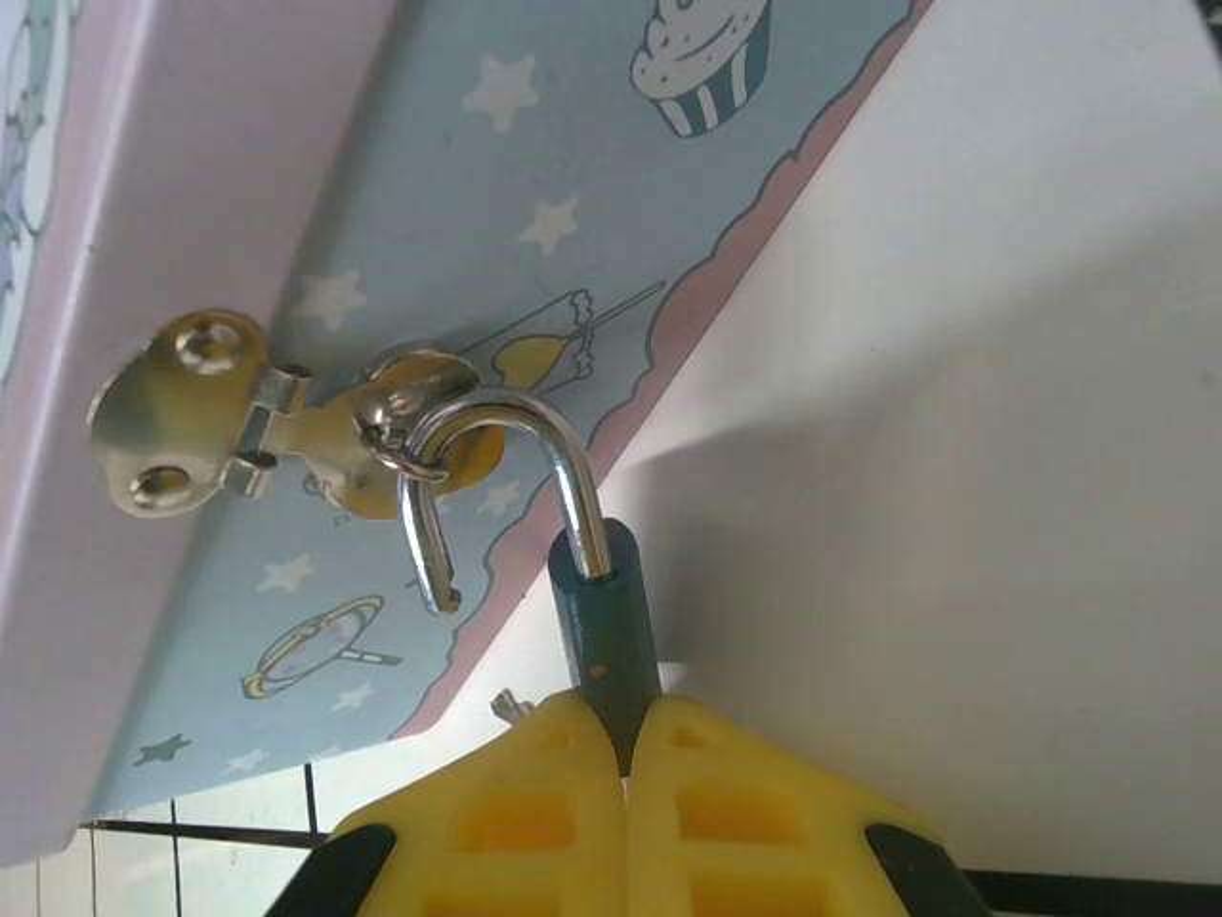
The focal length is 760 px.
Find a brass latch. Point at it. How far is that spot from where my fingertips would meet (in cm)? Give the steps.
Where the fingertips would meet: at (627, 744), depth ≈ 9.3 cm
Brass latch: at (201, 415), depth ≈ 7.1 cm
Ahead = object depth − fingertip depth = 7.1 − 9.3 = -2.2 cm
Right of the fingertips ≈ -4.1 cm
Down from the fingertips ≈ -3.9 cm
Total distance = √(ahead² + right² + down²) = √((-2.2)² + (-4.1)² + (-3.9)²) = 6.1 cm
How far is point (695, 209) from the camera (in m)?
0.09
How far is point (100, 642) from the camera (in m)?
0.08
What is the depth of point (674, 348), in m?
0.11
